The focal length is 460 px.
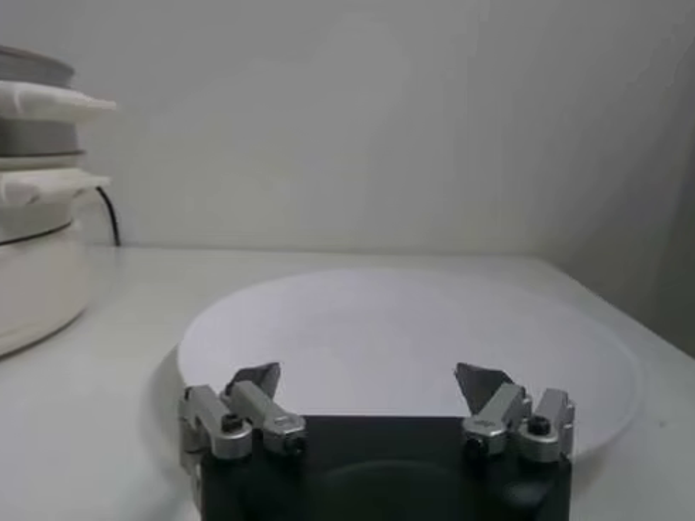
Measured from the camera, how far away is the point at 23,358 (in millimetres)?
351

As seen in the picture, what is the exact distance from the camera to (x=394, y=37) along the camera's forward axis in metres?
0.62

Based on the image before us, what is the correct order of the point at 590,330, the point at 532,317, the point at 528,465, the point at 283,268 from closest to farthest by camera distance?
the point at 528,465 → the point at 590,330 → the point at 532,317 → the point at 283,268

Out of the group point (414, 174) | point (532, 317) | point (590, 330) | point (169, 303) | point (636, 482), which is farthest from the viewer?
point (414, 174)

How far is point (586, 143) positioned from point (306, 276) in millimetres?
476

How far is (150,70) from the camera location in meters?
0.64

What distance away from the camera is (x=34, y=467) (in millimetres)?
240

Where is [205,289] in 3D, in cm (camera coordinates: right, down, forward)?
(-15.9, 3.2, 51.9)

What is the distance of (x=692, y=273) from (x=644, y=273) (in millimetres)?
78

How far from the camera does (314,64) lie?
63.2cm

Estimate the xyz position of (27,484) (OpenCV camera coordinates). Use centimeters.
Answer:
(-15.9, 11.2, 22.8)

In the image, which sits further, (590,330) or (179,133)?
(179,133)

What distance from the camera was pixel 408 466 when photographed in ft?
0.45

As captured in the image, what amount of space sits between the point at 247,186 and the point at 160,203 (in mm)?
132

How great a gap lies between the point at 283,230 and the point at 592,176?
463 millimetres

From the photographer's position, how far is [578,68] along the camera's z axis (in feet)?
2.09

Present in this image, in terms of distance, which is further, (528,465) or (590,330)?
(590,330)

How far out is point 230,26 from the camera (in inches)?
24.39

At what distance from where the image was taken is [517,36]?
0.63 meters

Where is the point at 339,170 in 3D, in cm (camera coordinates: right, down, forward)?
(-1.2, -13.0, 67.3)

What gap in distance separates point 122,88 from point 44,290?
1.267 ft

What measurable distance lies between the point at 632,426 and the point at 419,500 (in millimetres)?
231
